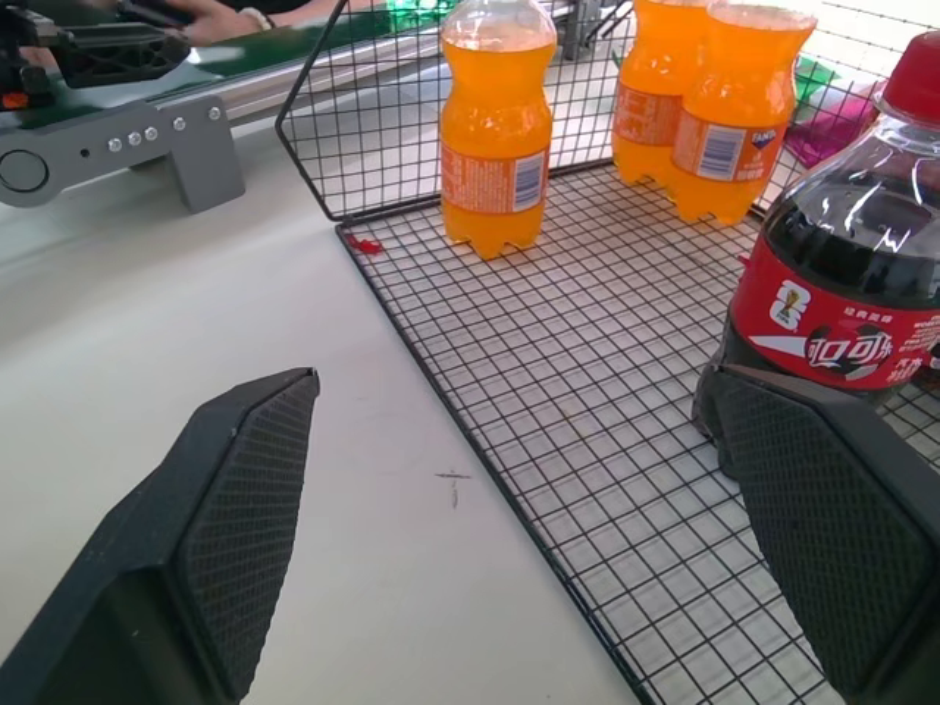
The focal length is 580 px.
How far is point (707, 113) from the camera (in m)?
0.330
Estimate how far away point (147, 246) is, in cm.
35.7
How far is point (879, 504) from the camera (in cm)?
6.3
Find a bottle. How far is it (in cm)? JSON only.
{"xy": [497, 43], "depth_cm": 27.5}
